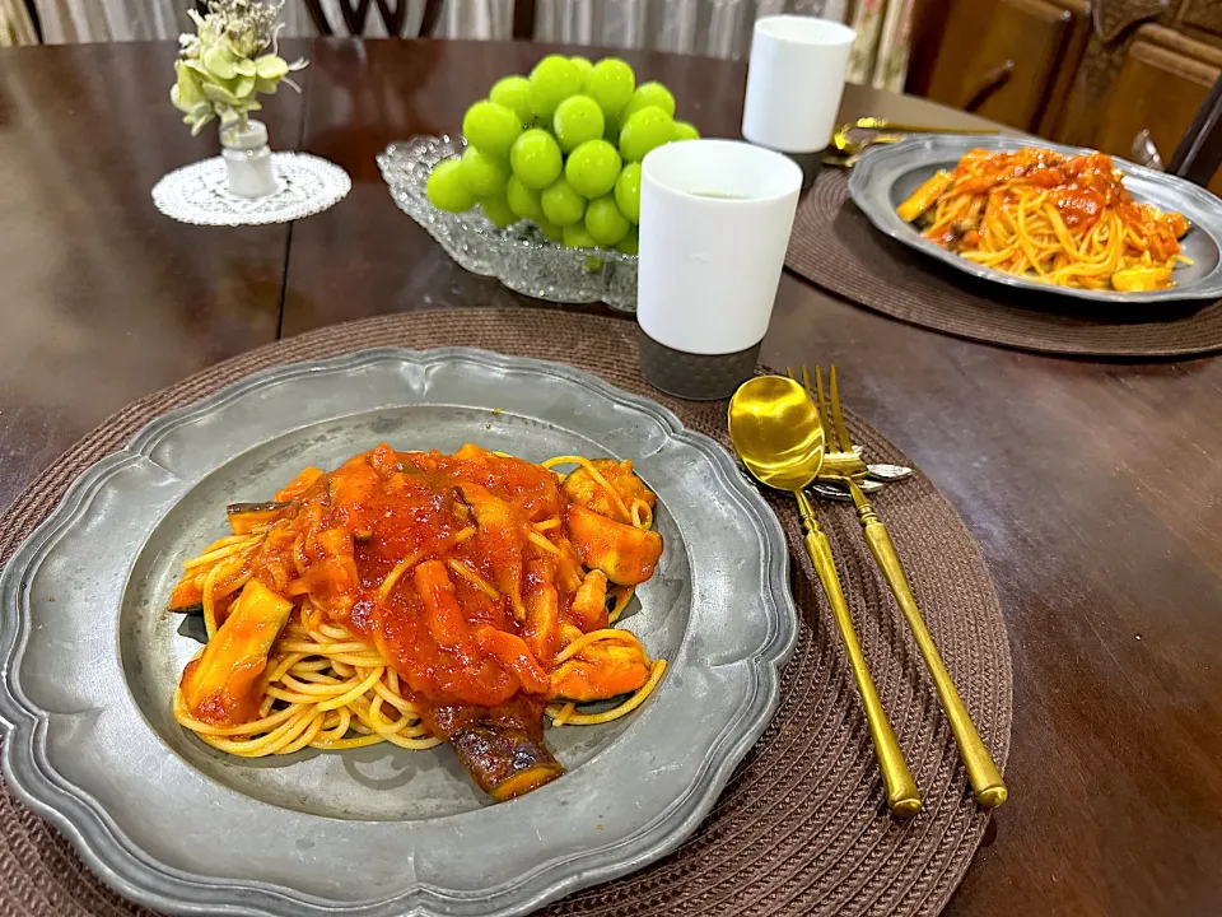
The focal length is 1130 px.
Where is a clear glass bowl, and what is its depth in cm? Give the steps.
Position in the image: (508, 243)
Edge pixels: (378, 164), (635, 310)
Apparent size = √((635 - 378)² + (310 - 164)²) = 296 px
Actual size ≈ 15.3 cm
Distance = focal length × actual size / apparent size = 1130 × 15.3 / 296 = 58.4 cm
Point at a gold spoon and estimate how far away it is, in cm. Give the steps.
Position in the image: (791, 468)
Edge pixels: (760, 376), (909, 815)
Apparent size = √((909 - 760)² + (815 - 376)²) = 464 px
Actual size ≈ 19.9 cm
Distance = focal length × actual size / apparent size = 1130 × 19.9 / 464 = 48.5 cm
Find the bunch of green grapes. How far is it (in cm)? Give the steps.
Position in the image: (563, 152)
Edge pixels: (428, 192), (685, 121)
Apparent size = √((685 - 428)² + (192 - 121)²) = 267 px
Actual size ≈ 13.3 cm
Distance = focal length × actual size / apparent size = 1130 × 13.3 / 267 = 56.3 cm
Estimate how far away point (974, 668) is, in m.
0.41
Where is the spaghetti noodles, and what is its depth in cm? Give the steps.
Position in the image: (423, 610)
Edge pixels: (186, 668), (648, 576)
Apparent size = √((648 - 186)² + (668 - 576)²) = 471 px
Actual size ≈ 17.2 cm
Distance = focal length × actual size / apparent size = 1130 × 17.2 / 471 = 41.3 cm
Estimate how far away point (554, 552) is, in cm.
43.1
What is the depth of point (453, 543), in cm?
42.3
